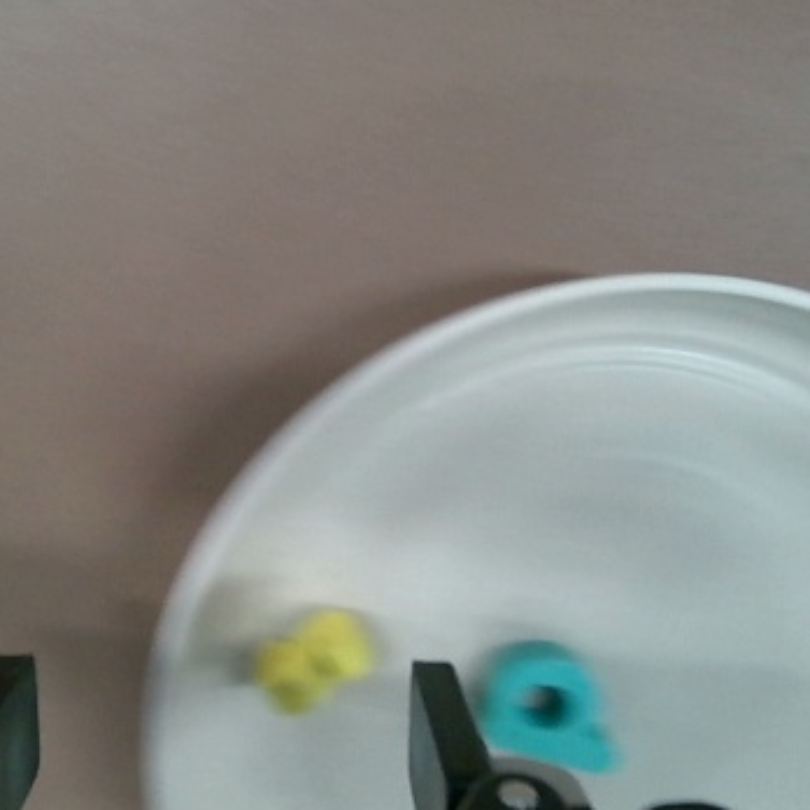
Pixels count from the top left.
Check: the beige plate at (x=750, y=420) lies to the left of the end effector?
Nope.

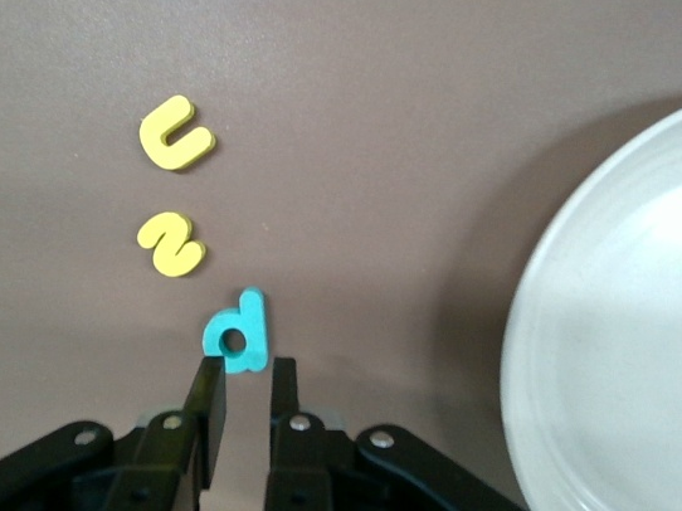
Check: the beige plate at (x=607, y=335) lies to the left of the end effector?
Nope.

